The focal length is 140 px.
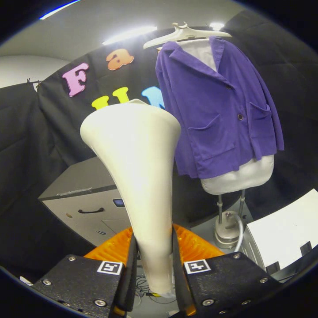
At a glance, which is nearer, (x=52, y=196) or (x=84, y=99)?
(x=52, y=196)

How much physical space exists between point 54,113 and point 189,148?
1064 mm

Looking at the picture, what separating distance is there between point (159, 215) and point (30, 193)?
1099 mm

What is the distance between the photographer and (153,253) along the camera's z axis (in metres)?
0.104

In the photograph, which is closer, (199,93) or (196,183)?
(199,93)

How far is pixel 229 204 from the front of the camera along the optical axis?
3.942ft

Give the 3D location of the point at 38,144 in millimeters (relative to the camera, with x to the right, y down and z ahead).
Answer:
(-907, -139, 818)

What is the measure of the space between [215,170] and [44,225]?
3.916ft

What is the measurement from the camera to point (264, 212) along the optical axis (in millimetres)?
916

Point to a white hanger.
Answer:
[186, 34]

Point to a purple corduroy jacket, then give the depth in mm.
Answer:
(219, 110), 419 mm

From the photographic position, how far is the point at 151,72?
844 mm

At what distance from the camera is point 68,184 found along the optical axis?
430 millimetres

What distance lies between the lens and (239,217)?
756 mm

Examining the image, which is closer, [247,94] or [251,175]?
[247,94]

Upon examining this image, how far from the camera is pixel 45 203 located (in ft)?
1.290

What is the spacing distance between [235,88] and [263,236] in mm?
656

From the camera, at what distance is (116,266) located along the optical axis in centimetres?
5.9

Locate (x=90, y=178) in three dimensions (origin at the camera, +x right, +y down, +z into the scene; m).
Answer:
(-0.217, 0.068, 0.418)
